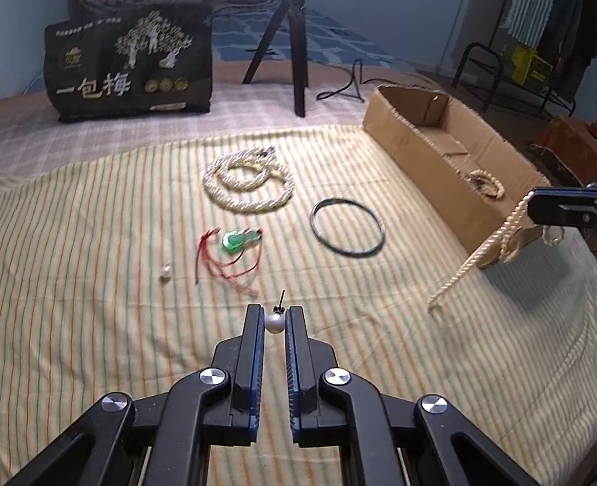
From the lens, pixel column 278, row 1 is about 93 centimetres away.
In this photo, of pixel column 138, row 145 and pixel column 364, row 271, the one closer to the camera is pixel column 364, row 271.
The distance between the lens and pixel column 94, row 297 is 20 centimetres.
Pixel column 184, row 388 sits 7 centimetres from the camera.
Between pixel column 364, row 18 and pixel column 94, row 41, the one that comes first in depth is pixel column 94, row 41.
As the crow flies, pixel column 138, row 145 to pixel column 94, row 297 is 20 centimetres.
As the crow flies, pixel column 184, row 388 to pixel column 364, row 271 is 21 centimetres.
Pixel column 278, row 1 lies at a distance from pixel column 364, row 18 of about 88 centimetres.
